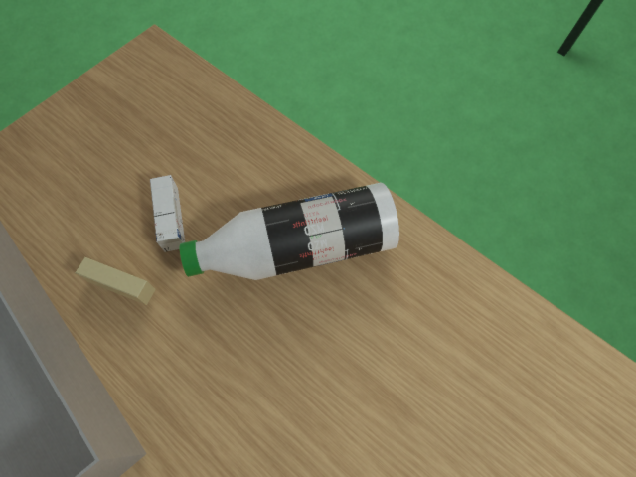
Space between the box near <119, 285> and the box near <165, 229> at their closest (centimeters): 3.5
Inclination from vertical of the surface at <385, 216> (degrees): 66
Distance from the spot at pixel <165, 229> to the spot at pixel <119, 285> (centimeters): 6.2
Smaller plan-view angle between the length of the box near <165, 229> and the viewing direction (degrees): 17
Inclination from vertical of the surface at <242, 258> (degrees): 41
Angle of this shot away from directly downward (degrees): 24
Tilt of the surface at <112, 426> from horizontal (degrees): 90
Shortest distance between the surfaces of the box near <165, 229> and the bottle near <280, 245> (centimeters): 1.2
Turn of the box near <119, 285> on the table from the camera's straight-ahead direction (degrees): 72
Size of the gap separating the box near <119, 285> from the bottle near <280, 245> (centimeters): 3.5
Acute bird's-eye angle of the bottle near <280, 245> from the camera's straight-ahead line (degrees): 73
